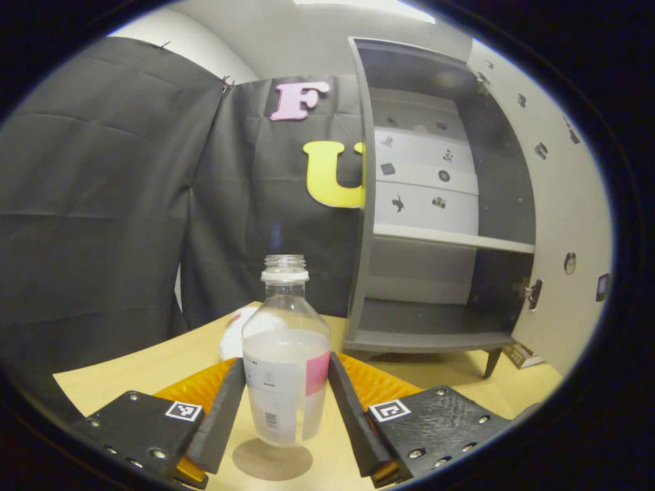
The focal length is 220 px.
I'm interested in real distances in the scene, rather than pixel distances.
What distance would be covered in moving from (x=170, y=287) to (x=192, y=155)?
2.413 feet

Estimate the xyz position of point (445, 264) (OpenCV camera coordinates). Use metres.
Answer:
(0.356, 0.062, 0.580)

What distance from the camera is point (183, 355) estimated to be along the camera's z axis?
0.357 metres

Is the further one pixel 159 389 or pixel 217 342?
pixel 217 342

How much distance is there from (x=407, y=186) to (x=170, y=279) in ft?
3.323

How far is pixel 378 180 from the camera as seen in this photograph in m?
0.619

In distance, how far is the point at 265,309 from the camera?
12.1 cm

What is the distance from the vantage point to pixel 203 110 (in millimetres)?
834

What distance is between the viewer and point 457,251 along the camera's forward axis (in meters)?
0.575

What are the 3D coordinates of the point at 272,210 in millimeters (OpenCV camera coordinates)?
(-220, -163, 853)

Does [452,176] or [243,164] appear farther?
[243,164]

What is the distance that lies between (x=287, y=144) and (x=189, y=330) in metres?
1.183

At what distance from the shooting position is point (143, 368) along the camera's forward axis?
0.829ft

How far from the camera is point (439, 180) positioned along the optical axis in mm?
589

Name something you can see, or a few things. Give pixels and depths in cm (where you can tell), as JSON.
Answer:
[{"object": "white shelf", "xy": [452, 237], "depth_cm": 33.8}, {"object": "white round coaster", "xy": [233, 333], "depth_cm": 38.9}, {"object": "wooden table", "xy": [144, 372], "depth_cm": 24.5}, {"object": "clear bottle", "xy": [286, 327]}, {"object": "grey cabinet", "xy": [431, 273], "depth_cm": 58.6}]

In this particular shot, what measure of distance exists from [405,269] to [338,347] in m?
0.309

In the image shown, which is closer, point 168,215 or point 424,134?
point 424,134

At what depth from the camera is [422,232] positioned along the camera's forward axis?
33.8cm
